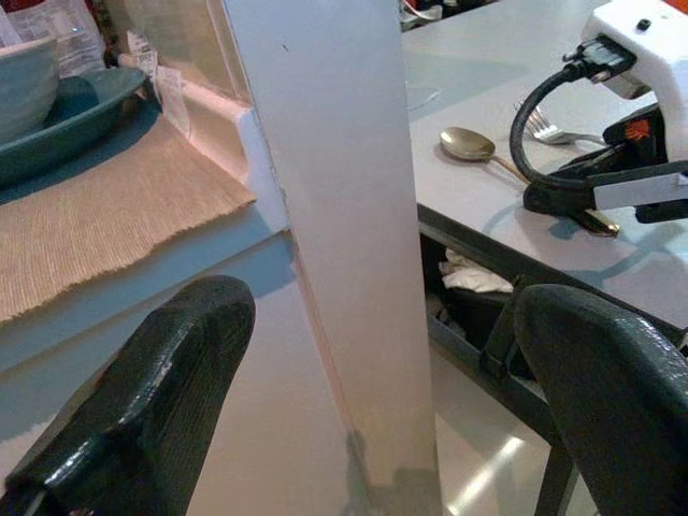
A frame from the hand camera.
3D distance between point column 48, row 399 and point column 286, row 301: 13.3 centimetres
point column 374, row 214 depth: 28.0 centimetres
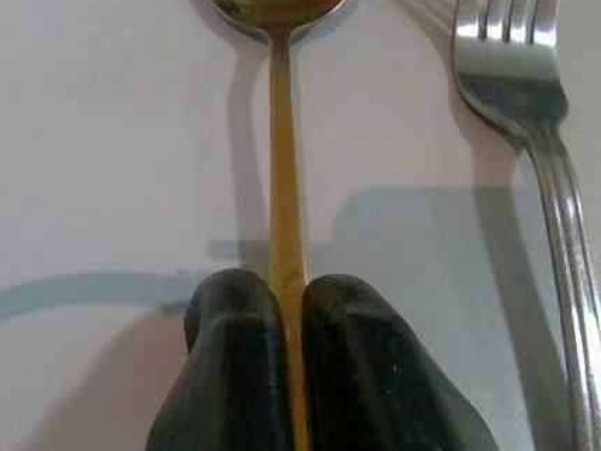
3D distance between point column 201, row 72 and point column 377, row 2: 4.5 centimetres
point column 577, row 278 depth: 10.9 centimetres
